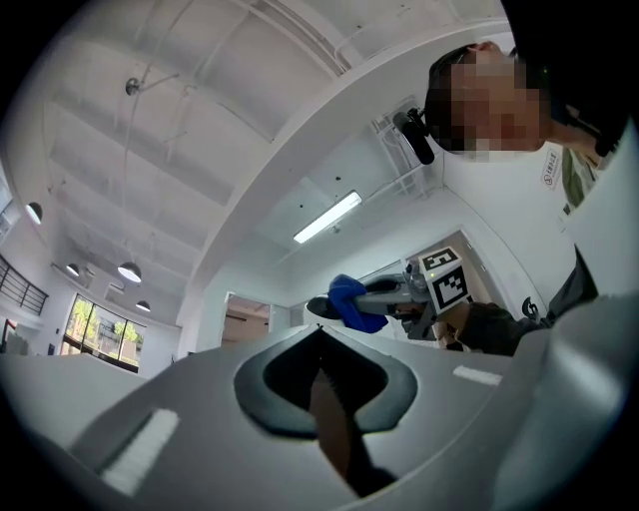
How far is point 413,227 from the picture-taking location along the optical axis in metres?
2.28

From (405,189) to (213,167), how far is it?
3.27 meters

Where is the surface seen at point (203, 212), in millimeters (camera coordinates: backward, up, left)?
(-2327, 761, 2140)

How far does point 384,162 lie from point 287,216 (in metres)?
2.07

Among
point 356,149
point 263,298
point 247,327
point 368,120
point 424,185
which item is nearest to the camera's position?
point 368,120

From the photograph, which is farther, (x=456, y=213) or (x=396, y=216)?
(x=396, y=216)

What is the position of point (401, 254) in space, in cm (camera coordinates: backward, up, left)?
(-225.1, -1.2, -133.1)

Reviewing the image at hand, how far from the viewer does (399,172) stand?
7.343ft

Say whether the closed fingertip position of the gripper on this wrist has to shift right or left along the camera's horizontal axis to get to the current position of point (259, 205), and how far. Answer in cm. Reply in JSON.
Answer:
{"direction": "left", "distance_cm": 41.0}

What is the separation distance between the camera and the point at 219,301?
2.26 m

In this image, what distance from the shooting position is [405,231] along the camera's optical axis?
92.85 inches

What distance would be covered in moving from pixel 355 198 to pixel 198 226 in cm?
297.2

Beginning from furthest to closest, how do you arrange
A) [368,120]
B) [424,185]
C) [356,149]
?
[424,185], [356,149], [368,120]

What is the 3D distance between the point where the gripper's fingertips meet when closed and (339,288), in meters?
0.14

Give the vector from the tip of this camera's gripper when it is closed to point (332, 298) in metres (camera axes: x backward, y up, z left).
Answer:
(-0.139, -0.024, -0.015)

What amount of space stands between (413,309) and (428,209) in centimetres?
276.6

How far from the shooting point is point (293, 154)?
0.71 metres

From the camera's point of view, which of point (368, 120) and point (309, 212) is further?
point (309, 212)

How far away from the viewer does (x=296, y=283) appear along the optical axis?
3465mm

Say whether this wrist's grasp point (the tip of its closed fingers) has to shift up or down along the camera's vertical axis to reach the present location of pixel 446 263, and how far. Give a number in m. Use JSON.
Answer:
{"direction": "up", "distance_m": 0.038}

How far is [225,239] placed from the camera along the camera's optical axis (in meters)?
1.15

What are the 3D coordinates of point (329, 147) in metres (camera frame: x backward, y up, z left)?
(-0.709, 0.570, -0.057)

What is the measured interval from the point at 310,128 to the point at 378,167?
84.21 inches

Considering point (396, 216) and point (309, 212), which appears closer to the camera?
point (396, 216)

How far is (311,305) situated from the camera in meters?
0.24

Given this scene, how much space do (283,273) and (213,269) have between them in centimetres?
222.5

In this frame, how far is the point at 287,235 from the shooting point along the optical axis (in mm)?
3381
